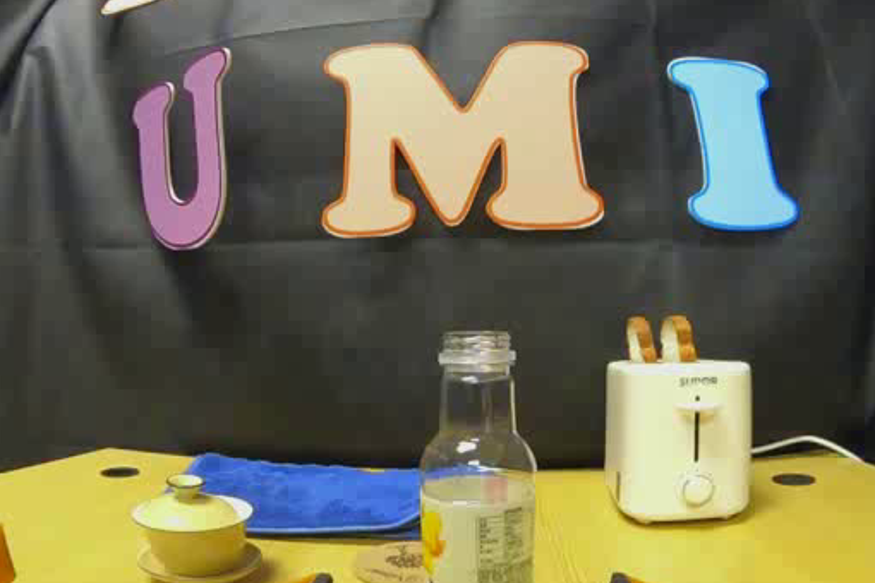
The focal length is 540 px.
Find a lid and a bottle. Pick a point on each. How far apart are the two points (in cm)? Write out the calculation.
Lid: pixel (172, 511), depth ~ 30.2 cm
Bottle: pixel (476, 465), depth ~ 25.0 cm
Offset across the image ~ 21.0 cm
Depth offset = 30.2 - 25.0 = 5.2 cm
Straight-line distance = sqrt(offset across the image**2 + depth offset**2) = sqrt(21.0**2 + 5.2**2) = 21.6 cm
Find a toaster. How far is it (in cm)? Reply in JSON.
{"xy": [681, 400], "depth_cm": 43.9}
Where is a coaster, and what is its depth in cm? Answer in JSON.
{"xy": [385, 563], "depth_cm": 37.2}
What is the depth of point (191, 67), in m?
0.596
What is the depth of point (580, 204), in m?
0.646
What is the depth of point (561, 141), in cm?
64.2
